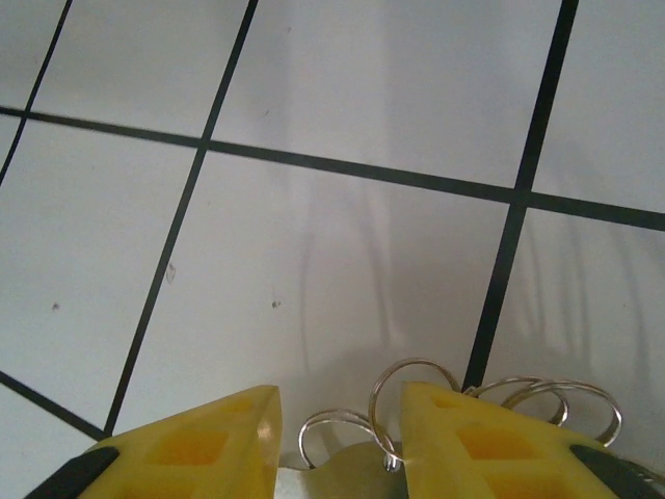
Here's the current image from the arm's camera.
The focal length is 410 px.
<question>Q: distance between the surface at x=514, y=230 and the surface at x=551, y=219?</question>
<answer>The distance is about 8 millimetres.</answer>
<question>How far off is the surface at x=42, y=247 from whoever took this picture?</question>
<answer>The camera is 156 millimetres from the surface at x=42, y=247.</answer>
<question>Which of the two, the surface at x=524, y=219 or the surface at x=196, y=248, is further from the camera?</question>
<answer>The surface at x=196, y=248 is the farther one.</answer>
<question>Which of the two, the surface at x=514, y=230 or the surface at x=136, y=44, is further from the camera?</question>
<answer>The surface at x=136, y=44.</answer>
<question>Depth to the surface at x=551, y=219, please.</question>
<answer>It's roughly 97 millimetres from the lens.</answer>
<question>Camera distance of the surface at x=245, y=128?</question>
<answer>About 133 millimetres from the camera.</answer>
